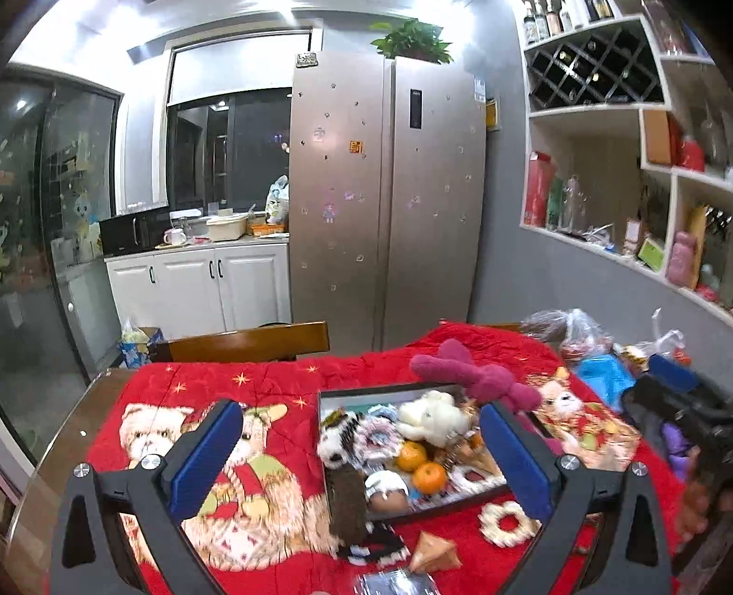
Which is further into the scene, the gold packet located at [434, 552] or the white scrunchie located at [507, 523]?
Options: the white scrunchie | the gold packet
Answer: the white scrunchie
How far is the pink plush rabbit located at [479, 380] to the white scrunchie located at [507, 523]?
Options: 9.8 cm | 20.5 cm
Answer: 20.5 cm
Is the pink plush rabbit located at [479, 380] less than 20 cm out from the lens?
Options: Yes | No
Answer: No
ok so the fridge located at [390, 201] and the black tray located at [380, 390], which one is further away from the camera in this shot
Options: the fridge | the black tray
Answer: the fridge
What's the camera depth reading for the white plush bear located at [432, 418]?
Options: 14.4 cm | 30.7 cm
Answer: 30.7 cm
